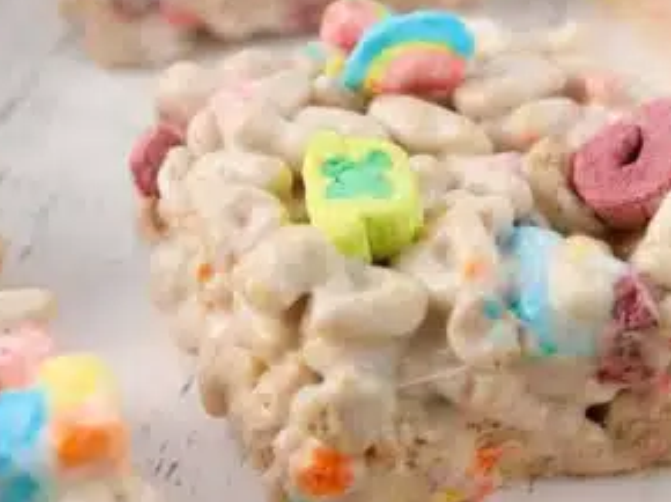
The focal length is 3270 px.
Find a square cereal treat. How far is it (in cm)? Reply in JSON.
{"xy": [438, 262], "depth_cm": 31.8}
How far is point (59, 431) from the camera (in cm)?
30.2
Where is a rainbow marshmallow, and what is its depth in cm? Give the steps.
Location: (410, 54)
Endpoints: (343, 70), (473, 40)
Apparent span = √((473 − 343)² + (70 − 40)²) = 133 px
True span ≈ 1.4 cm
Distance = focal length × true span ÷ apparent span = 3270 × 1.4 ÷ 133 = 34.4 cm
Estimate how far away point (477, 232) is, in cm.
31.8
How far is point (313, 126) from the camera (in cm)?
33.3
